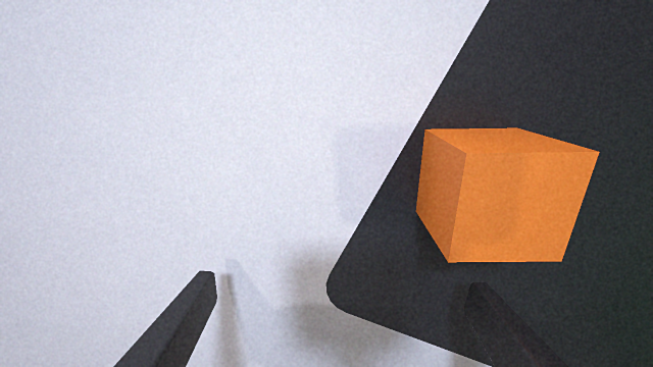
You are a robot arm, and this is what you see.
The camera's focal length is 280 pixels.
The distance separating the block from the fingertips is 70 mm.
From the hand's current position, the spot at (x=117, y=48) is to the left.
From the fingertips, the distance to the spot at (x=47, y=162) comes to 132 mm.
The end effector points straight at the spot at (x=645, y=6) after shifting 99 mm right and 105 mm up.
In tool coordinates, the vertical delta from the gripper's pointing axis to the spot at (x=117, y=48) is 92 mm up.
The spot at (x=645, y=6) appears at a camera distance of 94 mm.
